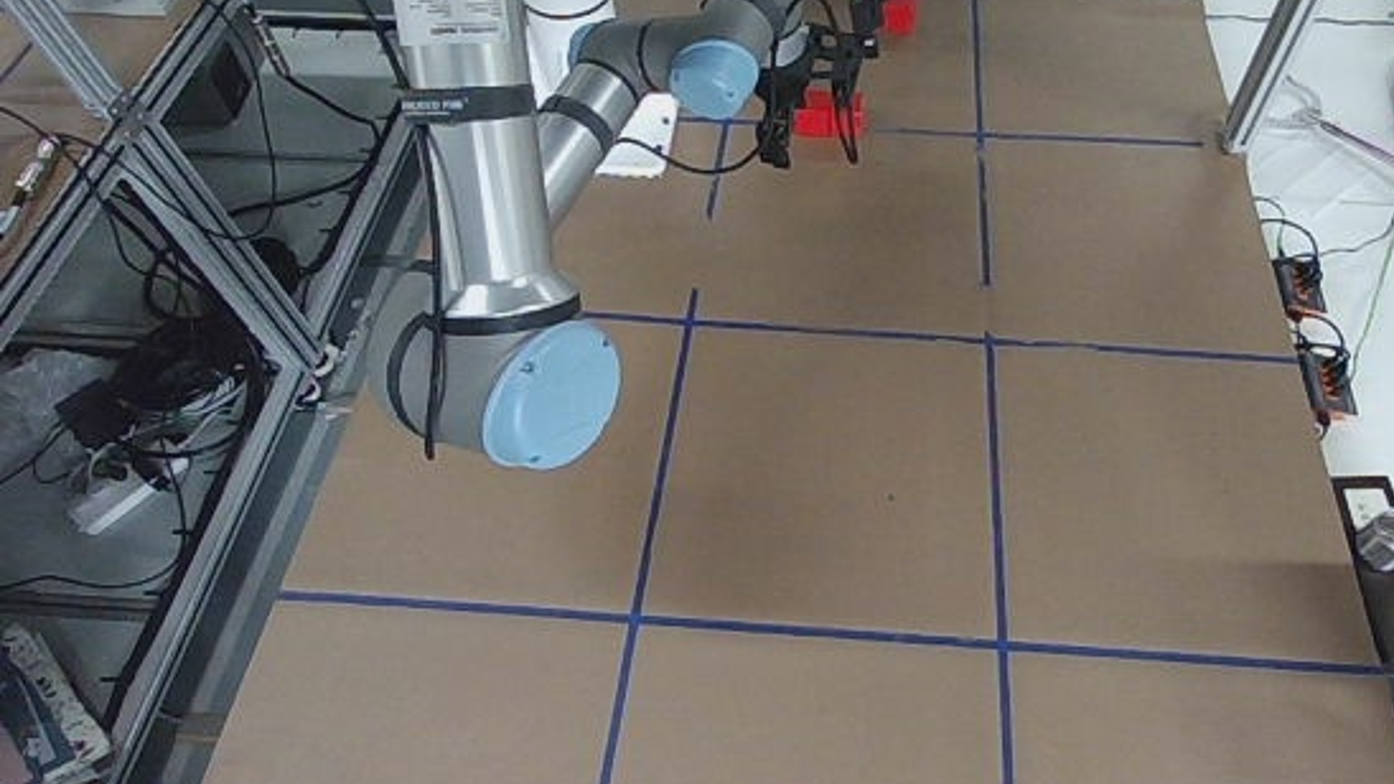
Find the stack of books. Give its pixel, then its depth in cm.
(54, 754), 153.3 cm
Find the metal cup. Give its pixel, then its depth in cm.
(1385, 538), 108.5 cm
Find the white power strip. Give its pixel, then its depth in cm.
(113, 502), 187.7 cm
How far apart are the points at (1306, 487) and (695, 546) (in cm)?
72.3
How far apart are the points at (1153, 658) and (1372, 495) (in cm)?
38.6
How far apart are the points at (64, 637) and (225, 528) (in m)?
0.308
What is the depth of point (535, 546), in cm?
107.0
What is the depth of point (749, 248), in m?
1.331
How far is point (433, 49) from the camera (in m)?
0.629
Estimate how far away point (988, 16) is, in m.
1.639
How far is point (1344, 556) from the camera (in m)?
1.066
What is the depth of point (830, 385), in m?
1.196
